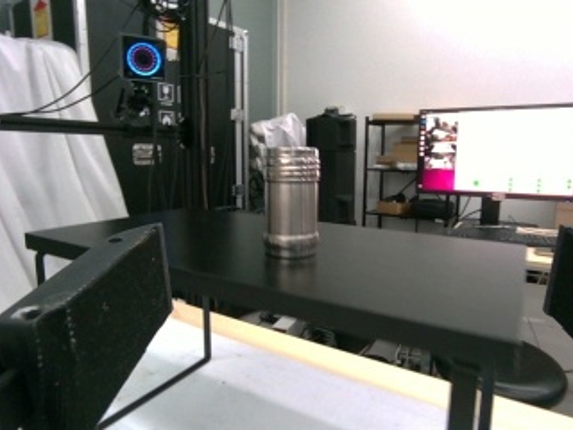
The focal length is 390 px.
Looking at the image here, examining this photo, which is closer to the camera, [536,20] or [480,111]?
[480,111]

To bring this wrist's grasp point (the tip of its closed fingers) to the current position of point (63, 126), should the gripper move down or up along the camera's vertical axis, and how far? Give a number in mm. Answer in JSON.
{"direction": "up", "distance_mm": 262}

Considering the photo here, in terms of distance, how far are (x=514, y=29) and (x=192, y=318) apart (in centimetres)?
297.5

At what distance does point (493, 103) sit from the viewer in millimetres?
2711

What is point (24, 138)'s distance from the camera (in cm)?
172.6

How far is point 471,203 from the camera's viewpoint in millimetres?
2960

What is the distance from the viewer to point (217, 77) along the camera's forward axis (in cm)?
248.7

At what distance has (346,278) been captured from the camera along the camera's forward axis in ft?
0.789

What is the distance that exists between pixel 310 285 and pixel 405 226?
330.2cm

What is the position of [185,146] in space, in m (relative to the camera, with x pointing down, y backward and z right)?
(-0.259, -1.495, -0.375)

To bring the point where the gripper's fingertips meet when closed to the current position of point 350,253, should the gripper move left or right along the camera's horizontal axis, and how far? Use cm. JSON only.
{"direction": "right", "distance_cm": 3.1}

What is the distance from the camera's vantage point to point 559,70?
246.1cm

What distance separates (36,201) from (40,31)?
0.966m

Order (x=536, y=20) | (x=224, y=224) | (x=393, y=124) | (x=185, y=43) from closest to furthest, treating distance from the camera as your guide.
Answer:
1. (x=224, y=224)
2. (x=185, y=43)
3. (x=536, y=20)
4. (x=393, y=124)

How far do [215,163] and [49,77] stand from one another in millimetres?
999

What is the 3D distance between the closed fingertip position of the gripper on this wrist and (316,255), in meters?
0.187

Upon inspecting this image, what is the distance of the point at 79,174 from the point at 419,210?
231.9 cm

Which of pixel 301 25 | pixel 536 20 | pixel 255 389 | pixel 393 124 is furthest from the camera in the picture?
pixel 301 25

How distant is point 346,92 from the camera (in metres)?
3.330

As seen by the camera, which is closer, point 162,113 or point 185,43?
point 185,43

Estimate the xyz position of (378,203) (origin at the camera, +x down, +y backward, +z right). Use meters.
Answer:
(-0.099, -3.237, 0.784)

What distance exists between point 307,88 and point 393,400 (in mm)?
3376

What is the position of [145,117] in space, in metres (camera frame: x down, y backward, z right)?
(-0.336, -1.379, -0.478)

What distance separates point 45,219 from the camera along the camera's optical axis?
5.839 feet

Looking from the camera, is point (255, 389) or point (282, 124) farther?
point (282, 124)

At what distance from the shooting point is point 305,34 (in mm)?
3486

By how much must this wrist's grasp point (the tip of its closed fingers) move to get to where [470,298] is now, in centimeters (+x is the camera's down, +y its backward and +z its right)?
(3.9, -9.2, 8.1)
